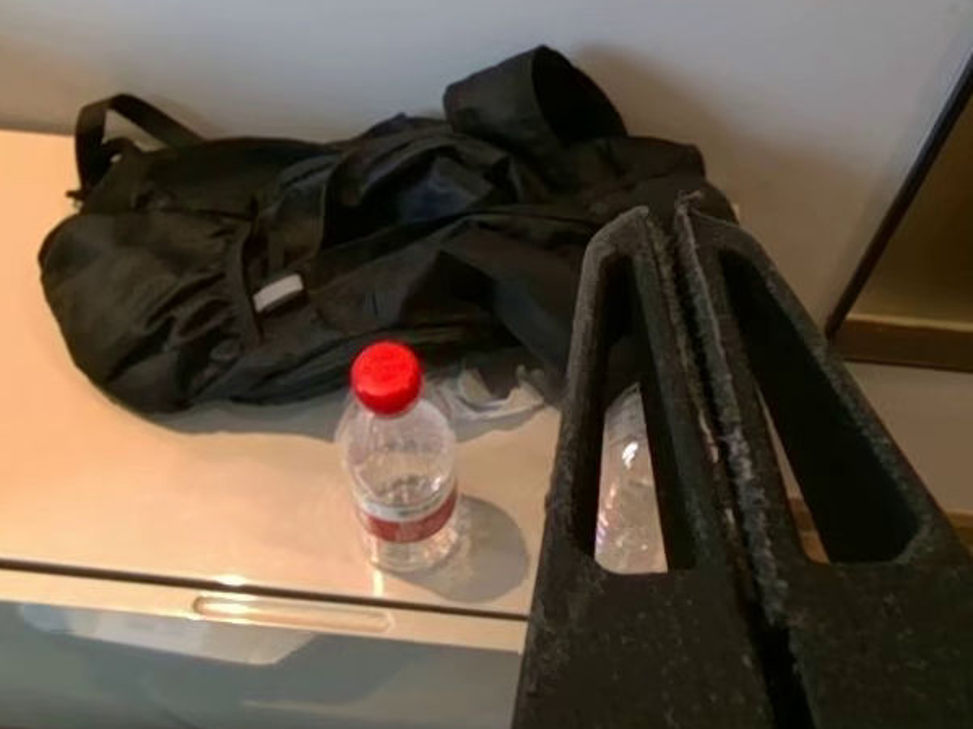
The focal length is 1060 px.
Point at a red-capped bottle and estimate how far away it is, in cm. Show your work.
Position in the image: (392, 429)
Endpoints: (346, 470), (454, 441)
Size in the image = √((454 − 346)² + (470 − 441)²) = 112 px
Real size ≈ 5.8 cm
Depth = focal length × real size ÷ size in the image = 1060 × 5.8 ÷ 112 = 54.9 cm
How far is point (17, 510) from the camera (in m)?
0.670
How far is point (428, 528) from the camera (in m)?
0.590
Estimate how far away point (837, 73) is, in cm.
72.8
